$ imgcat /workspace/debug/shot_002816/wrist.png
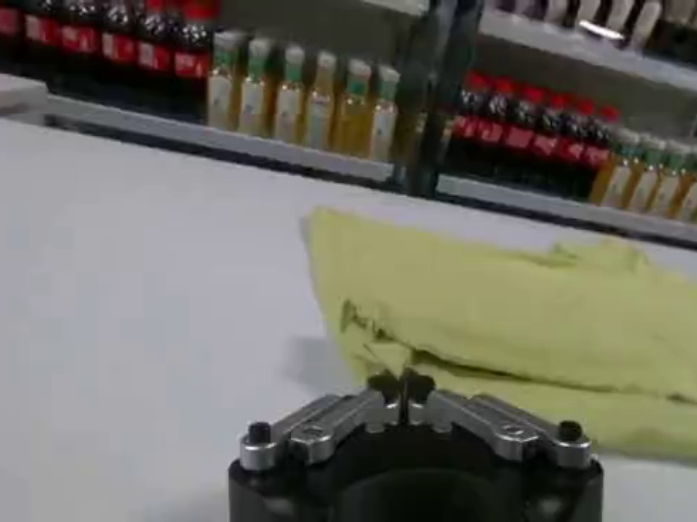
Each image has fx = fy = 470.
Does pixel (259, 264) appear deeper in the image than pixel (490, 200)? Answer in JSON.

{"answer": false}

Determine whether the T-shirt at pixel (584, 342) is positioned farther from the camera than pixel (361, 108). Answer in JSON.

{"answer": false}

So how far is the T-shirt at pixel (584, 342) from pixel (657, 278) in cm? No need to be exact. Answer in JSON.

{"answer_cm": 24}

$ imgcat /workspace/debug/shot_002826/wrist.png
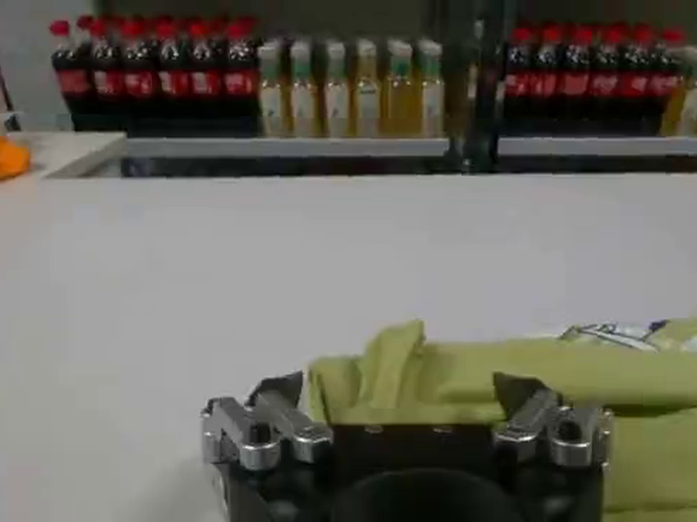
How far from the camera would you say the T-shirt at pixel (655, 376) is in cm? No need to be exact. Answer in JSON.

{"answer_cm": 25}

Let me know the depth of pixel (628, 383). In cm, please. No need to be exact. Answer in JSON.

{"answer_cm": 24}

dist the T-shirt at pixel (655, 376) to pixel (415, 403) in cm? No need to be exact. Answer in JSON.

{"answer_cm": 13}

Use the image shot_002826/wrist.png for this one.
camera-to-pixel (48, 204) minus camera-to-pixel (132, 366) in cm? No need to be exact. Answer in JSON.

{"answer_cm": 24}

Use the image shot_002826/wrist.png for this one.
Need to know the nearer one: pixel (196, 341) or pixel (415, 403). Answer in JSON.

{"answer": "pixel (415, 403)"}

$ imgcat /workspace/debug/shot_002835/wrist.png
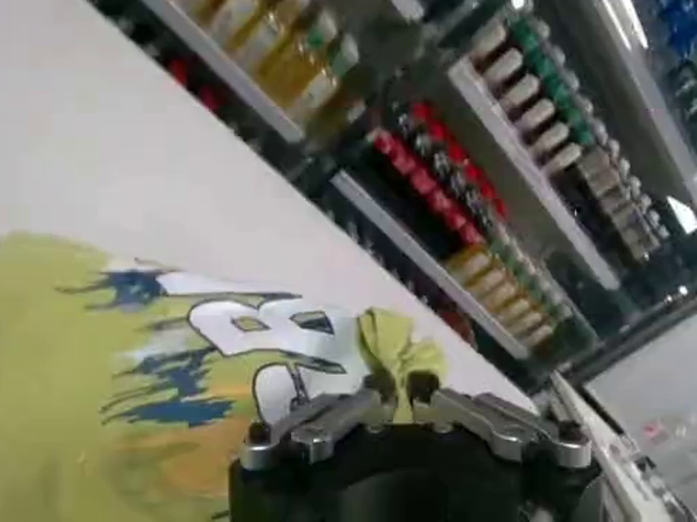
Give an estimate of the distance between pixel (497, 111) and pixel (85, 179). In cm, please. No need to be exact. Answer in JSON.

{"answer_cm": 100}

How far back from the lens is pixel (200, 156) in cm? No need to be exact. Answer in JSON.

{"answer_cm": 43}

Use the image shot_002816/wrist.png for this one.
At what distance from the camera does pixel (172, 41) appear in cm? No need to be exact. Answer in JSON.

{"answer_cm": 98}

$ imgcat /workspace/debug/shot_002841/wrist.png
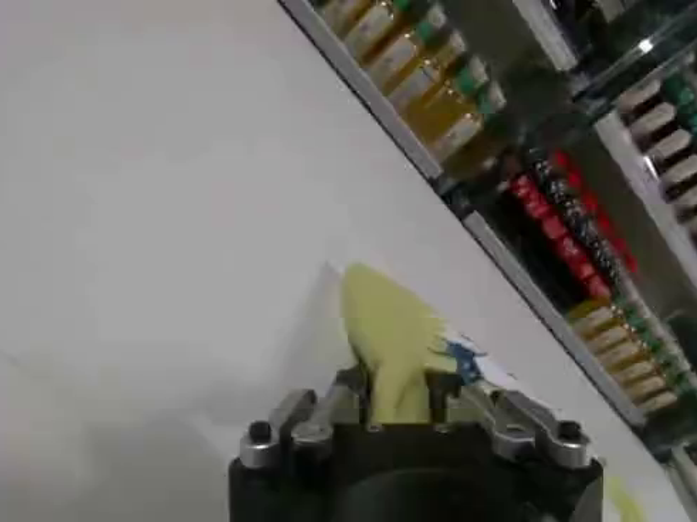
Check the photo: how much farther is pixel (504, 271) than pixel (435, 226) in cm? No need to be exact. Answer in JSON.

{"answer_cm": 66}

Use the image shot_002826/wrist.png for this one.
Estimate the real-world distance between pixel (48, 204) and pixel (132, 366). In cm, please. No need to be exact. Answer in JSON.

{"answer_cm": 33}

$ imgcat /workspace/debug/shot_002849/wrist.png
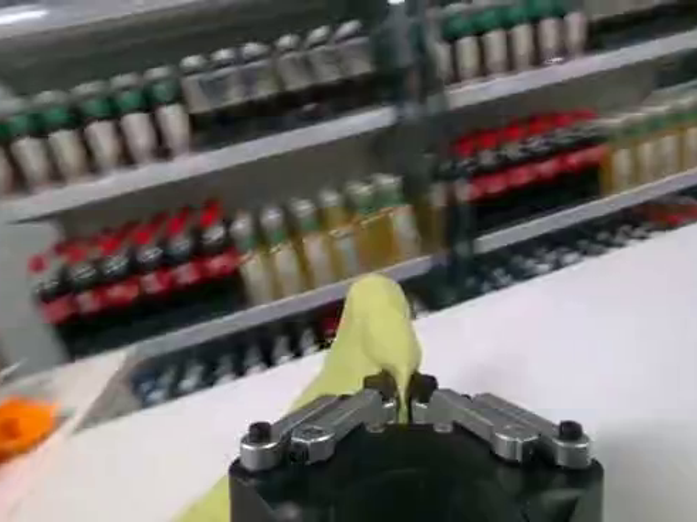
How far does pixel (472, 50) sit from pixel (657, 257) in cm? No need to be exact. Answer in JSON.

{"answer_cm": 73}

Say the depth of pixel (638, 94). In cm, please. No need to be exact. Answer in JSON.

{"answer_cm": 153}

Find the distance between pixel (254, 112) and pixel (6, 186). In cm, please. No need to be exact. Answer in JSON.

{"answer_cm": 53}

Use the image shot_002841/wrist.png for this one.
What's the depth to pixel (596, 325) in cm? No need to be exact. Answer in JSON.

{"answer_cm": 123}

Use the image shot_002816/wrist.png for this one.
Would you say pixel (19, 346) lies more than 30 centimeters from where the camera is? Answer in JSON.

{"answer": false}

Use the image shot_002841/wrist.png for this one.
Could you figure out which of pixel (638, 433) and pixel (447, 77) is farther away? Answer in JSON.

{"answer": "pixel (638, 433)"}

